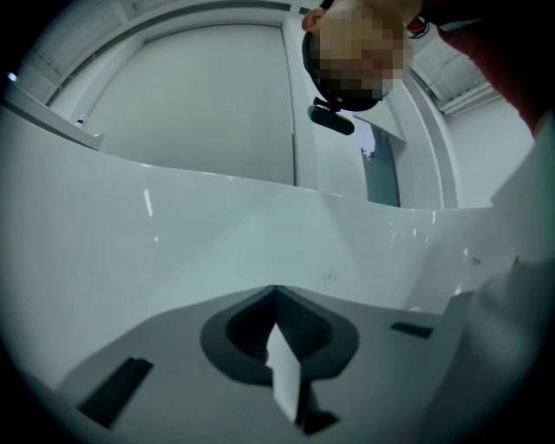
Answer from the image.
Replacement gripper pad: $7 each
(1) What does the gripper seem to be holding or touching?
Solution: A thin white pointed piece
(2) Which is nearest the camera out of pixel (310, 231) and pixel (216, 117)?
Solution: pixel (310, 231)
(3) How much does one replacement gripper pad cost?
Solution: $7
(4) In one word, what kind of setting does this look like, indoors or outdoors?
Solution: Indoors
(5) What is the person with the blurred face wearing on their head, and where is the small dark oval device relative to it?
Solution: The dark oval device is attached to the front of the dark headgear on the person's head.
